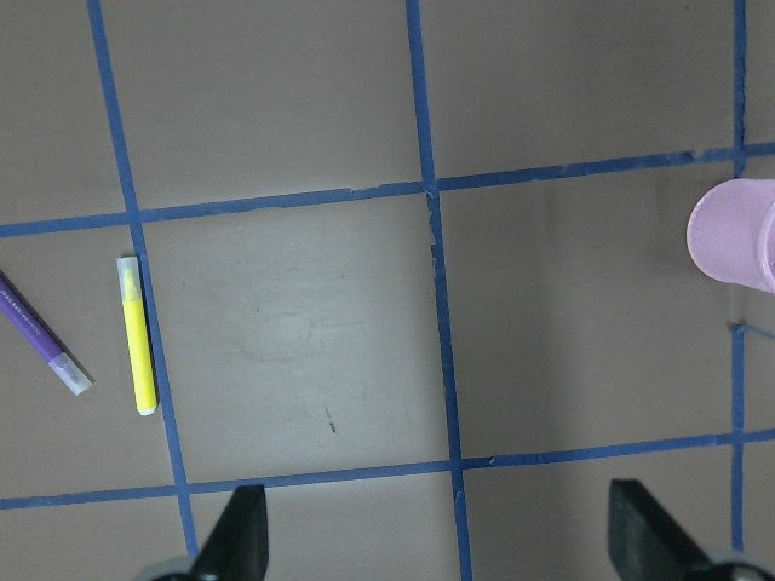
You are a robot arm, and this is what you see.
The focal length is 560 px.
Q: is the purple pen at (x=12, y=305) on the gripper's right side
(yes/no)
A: No.
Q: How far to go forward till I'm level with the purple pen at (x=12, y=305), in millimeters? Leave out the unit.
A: 299
